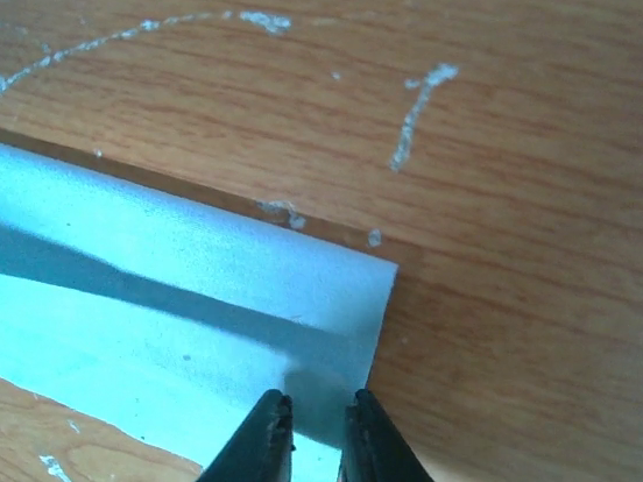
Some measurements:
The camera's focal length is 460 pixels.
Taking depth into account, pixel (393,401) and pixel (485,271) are 3cm apart.
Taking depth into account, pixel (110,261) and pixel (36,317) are 3cm apart.
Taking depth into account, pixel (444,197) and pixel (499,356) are 3cm apart.
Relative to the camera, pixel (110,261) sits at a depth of 11cm.
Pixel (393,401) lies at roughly 10cm from the camera.
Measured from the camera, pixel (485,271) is 9cm away.
